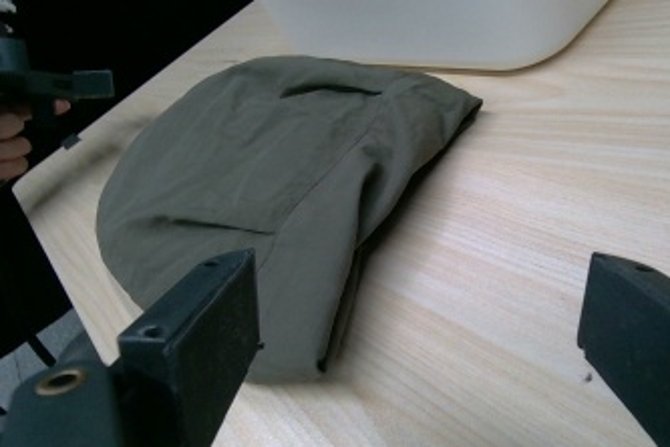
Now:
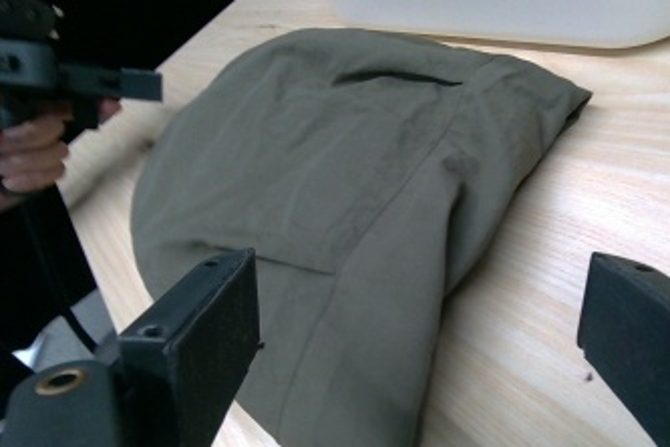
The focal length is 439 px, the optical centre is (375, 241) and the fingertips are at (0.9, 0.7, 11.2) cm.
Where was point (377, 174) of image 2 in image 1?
[311, 160]
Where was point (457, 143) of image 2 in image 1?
[377, 137]
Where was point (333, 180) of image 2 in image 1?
[276, 166]
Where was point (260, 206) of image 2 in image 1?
[216, 190]
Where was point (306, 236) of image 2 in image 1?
[252, 207]
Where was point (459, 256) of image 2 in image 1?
[370, 214]
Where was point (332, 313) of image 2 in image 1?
[271, 261]
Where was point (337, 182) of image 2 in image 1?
[279, 167]
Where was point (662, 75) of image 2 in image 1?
[536, 88]
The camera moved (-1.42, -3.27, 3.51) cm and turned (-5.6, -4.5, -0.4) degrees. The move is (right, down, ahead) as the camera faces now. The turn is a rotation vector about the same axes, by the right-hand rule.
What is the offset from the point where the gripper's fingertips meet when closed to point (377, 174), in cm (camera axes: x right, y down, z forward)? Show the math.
In image 1: (311, 160)
Lens distortion: small
Without the rotation = (311, 160) rotated by (5.6, 4.5, 0.4) degrees = (346, 115)
Shift in y = 115 - 174 = -59 px
Pixels from centre = 115 - 241 = -126 px
Depth = (focal length · move down - pixels from centre · move ahead) / shift = (439 · (-3.27) - (-126) · 3.51) / (-59) = (-1435.53 - (-442.26)) / (-59) = -993.27 / (-59) = 16.8 cm
Right of the camera = (x - centre x) · depth / focal length = (377 - 375) · 16.8 / 439 = 0.1 cm
Down from the camera = (y - centre y) · depth / focal length = (174 - 241) · 16.8 / 439 = -2.6 cm
From the fingertips = (right, down, depth) - fingertips = (0.1, -2.6, 16.8) - (0.9, 0.7, 11.2) = (-0.8, -3.3, 5.6) cm
Between the fingers? no
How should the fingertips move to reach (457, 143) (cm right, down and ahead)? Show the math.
In image 1: (377, 137)
Lens distortion: small
Without the rotation = (377, 137) rotated by (5.6, 4.5, 0.4) degrees = (413, 90)
Shift in y = 90 - 143 = -53 px
Pixels from centre = 90 - 241 = -151 px
Depth = (focal length · move down - pixels from centre · move ahead) / shift = (439 · (-3.27) - (-151) · 3.51) / (-53) = (-1435.53 - (-530.01)) / (-53) = -905.52 / (-53) = 17.1 cm
Right of the camera = (x - centre x) · depth / focal length = (457 - 375) · 17.1 / 439 = 3.2 cm
Down from the camera = (y - centre y) · depth / focal length = (143 - 241) · 17.1 / 439 = -3.8 cm
From the fingertips = (right, down, depth) - fingertips = (3.2, -3.8, 17.1) - (0.9, 0.7, 11.2) = (2.3, -4.5, 5.9) cm
Between the fingers? no
